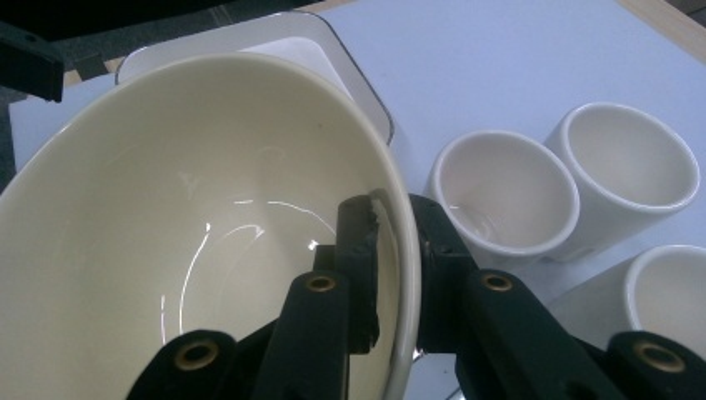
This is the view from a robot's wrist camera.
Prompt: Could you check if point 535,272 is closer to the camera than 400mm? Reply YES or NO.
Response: YES

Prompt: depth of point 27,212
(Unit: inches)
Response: Roughly 3.5in.

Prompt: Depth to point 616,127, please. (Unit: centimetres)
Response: Looks like 18.4cm.

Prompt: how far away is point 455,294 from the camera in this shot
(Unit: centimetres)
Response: Its depth is about 7.0cm.

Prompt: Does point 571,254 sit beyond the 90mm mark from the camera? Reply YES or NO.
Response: YES

